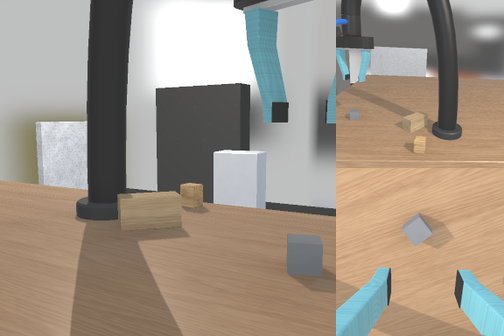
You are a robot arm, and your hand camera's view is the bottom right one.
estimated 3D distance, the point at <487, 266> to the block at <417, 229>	13 centimeters
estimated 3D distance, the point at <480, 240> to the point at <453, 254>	4 centimeters
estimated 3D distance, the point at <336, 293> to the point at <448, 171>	25 centimeters
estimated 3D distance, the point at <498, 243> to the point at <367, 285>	22 centimeters
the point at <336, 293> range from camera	31 centimeters
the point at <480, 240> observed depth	28 centimeters
